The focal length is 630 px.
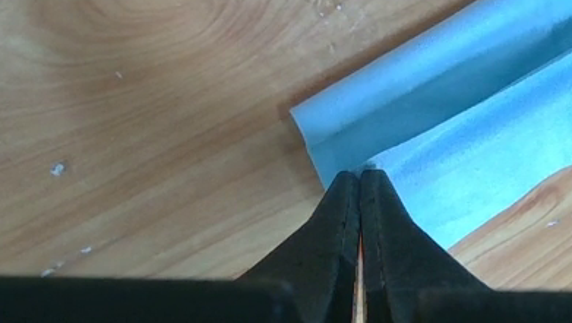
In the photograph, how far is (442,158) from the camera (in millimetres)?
168

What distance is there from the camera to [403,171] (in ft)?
0.545

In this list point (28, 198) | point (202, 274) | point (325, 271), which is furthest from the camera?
point (202, 274)

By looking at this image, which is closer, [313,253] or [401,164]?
[313,253]

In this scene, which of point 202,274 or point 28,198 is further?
point 202,274

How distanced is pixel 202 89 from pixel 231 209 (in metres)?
0.032

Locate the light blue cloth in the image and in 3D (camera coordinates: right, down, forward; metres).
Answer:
(531, 88), at (0.068, -0.020, 0.167)

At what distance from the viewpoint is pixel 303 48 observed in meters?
0.148

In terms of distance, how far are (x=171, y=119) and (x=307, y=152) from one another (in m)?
0.035

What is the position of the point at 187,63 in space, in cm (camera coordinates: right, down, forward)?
(-2.1, -2.2, 14.3)

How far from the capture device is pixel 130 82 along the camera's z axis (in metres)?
0.141

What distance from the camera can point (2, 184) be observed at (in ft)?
0.469

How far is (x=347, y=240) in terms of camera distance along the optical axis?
0.101m

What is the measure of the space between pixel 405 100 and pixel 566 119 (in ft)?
0.171

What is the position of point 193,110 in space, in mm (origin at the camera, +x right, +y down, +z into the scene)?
(-21, -12, 147)

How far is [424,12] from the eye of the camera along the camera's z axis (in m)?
0.153

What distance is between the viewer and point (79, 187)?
0.486ft

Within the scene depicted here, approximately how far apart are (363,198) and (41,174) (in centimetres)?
7.1
